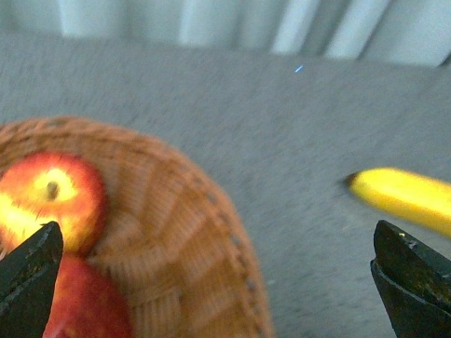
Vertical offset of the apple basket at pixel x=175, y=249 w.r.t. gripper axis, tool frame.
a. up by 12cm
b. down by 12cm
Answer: b. down by 12cm
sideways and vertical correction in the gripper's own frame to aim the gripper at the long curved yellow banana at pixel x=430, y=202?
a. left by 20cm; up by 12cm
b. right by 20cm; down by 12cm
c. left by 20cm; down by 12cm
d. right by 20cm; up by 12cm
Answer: b. right by 20cm; down by 12cm
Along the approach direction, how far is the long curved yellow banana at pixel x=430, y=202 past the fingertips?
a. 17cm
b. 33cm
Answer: a. 17cm
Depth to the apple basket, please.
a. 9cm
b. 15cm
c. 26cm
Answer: c. 26cm
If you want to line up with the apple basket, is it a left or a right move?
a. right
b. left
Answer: b. left
